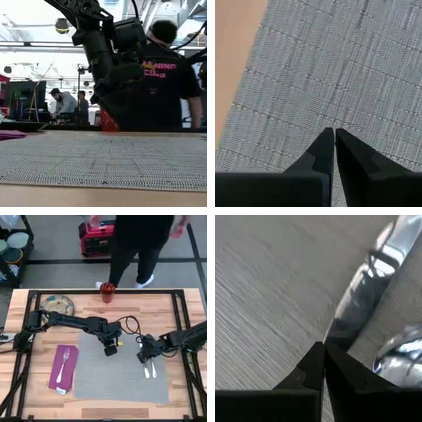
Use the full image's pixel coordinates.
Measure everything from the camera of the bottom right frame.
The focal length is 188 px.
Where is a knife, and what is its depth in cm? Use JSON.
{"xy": [372, 301], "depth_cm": 10.5}
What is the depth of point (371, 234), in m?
0.103
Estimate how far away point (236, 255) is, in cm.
13.5
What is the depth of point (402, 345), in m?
0.102
